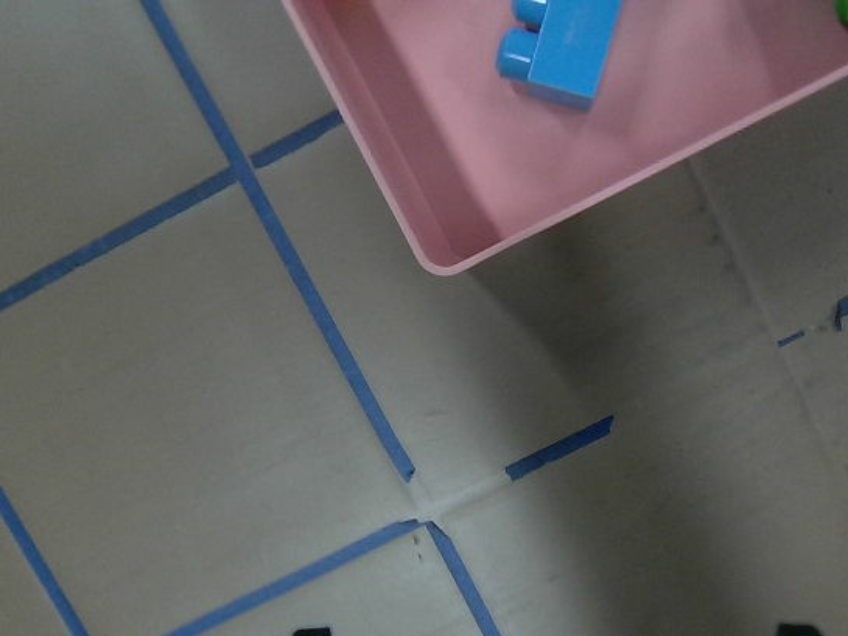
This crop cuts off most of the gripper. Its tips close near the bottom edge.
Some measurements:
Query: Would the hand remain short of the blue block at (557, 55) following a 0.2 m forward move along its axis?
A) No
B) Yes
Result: B) Yes
